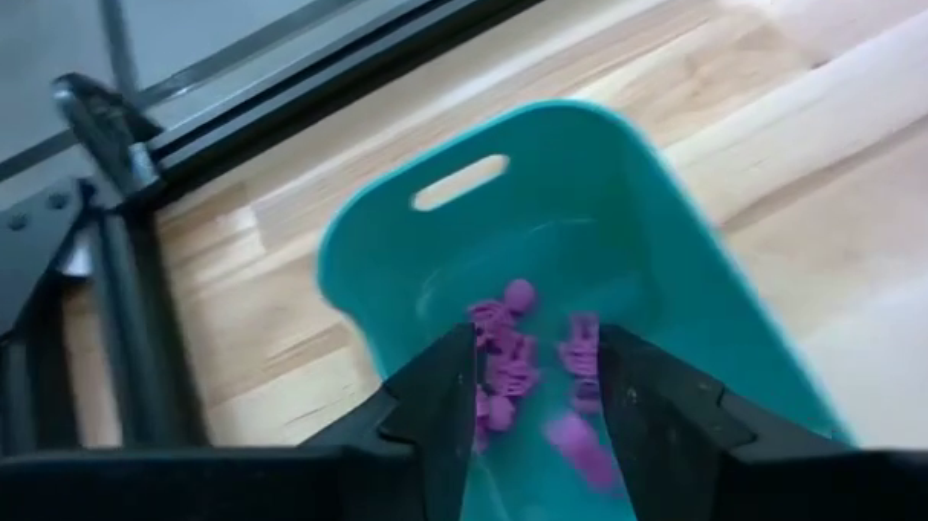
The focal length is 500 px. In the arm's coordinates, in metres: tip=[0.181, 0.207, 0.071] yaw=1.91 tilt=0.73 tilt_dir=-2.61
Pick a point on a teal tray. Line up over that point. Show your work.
Teal tray: pixel (671, 242)
Going straight down, the gripper lands at: (556, 383)
Gap right in the image ≈ 0.038 m
Gap up in the image ≈ 0.036 m
Image right, in the arm's axes = (cos(yaw), sin(yaw)) = (cos(1.91), sin(1.91)) = (-0.333, 0.943)
Image up, in the arm's axes = (-sin(yaw), cos(yaw)) = (-0.943, -0.333)
Move = gap right * image right + gap up * image up = 0.038 * (-0.333, 0.943) + 0.036 * (-0.943, -0.333) = (-0.047, 0.024) m
Goal = tip + move = (0.181, 0.207) + (-0.047, 0.024) = (0.134, 0.231) m
Length of the move = sqrt((-0.047)^2 + 0.024^2) = 0.053 m
Already lined up (within 0.02 m)? 0.053 >= 0.02, so no
